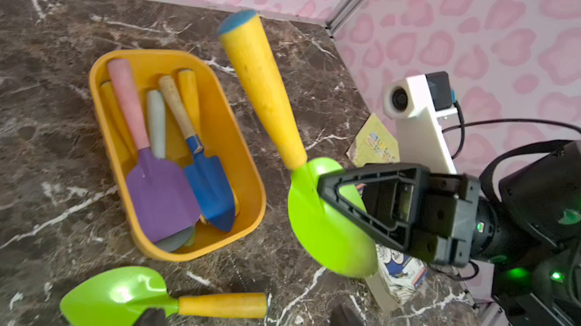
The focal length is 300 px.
[request] Would at least one of these be false in the camera view: 'the purple shovel seen at (162, 191) is right of the gripper', 'the gripper is left of the purple shovel seen at (162, 191)'?
[reply] Yes.
[request] Say the purple shovel seen at (162, 191) is blown leftward. Does it drift toward the middle or the edge of the image?
[reply] The edge.
